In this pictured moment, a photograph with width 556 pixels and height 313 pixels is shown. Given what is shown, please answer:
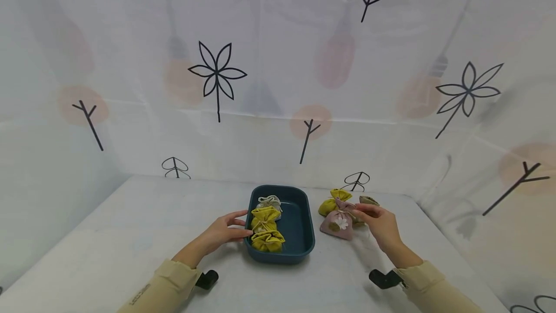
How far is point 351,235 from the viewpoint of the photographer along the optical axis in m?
0.546

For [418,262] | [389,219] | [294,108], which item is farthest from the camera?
[294,108]

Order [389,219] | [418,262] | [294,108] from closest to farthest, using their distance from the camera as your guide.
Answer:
[418,262]
[389,219]
[294,108]

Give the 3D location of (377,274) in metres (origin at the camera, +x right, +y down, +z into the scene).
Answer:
(0.213, 0.260, 0.404)

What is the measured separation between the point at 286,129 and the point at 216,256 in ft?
1.308

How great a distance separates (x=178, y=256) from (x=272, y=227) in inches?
8.40

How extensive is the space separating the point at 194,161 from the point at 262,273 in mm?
427

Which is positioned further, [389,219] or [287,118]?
[287,118]

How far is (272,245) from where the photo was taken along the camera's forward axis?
44.3 cm

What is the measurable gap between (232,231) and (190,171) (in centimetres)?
35.2

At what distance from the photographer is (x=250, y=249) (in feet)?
1.478

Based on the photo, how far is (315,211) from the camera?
63.2cm

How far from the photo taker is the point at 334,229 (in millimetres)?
539

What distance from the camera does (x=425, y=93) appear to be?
1.703 ft

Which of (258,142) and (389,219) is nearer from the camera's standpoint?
(389,219)

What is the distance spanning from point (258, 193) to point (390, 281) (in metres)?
0.367

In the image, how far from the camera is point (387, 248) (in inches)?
15.86

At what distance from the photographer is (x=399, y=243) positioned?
0.397m

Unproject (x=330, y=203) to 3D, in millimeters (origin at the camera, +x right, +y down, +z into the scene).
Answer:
(173, 151, 593)

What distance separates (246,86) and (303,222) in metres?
0.429

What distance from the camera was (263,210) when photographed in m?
0.479

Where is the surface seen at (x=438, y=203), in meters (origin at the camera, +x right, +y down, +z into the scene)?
(0.518, 0.160, 0.631)

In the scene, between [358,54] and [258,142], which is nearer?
[358,54]
